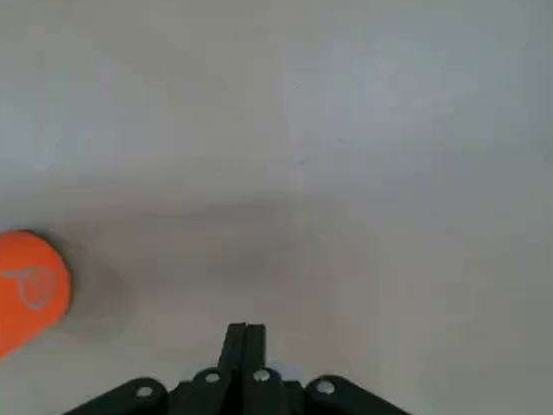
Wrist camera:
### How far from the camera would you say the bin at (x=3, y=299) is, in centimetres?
51.6cm.

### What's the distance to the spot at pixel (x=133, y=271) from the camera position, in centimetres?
65.6cm.

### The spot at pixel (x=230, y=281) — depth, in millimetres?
643mm.

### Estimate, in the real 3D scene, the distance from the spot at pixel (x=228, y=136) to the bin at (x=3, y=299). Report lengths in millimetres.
387mm.

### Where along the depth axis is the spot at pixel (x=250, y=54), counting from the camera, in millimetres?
578mm.

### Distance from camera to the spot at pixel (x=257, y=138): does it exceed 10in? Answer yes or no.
Yes.

